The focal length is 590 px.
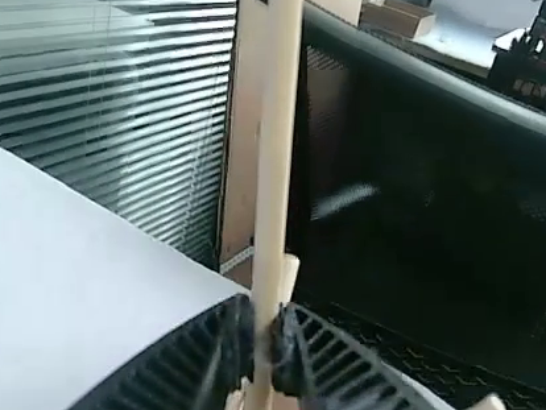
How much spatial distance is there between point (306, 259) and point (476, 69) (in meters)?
1.103

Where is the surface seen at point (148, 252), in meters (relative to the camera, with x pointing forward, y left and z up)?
(0.464, 0.097, -0.037)

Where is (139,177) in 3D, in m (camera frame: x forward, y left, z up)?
(1.172, 0.261, 0.054)

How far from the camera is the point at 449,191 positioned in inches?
18.02

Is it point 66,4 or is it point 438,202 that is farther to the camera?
point 66,4

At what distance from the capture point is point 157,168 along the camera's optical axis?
120.6 cm

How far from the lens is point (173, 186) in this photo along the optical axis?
1272 millimetres

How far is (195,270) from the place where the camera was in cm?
45.8

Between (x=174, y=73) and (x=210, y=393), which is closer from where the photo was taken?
(x=210, y=393)

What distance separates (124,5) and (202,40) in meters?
0.207

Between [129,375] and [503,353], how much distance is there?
50.9 centimetres

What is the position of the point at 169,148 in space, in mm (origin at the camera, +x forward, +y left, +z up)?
(1214, 210, 115)

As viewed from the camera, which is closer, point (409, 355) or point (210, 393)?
point (210, 393)

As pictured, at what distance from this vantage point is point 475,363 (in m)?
0.563

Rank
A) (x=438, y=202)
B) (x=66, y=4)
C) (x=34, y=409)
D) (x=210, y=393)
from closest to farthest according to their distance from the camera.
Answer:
(x=210, y=393) → (x=34, y=409) → (x=438, y=202) → (x=66, y=4)

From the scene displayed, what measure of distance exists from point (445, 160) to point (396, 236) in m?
0.108

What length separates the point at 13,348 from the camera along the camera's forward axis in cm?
35.6

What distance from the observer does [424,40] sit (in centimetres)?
164.8

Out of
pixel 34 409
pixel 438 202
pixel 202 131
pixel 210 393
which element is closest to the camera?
pixel 210 393

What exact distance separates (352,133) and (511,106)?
0.518 ft

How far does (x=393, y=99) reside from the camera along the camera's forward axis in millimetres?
396

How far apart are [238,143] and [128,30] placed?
313 mm

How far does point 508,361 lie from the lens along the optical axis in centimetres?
54.2
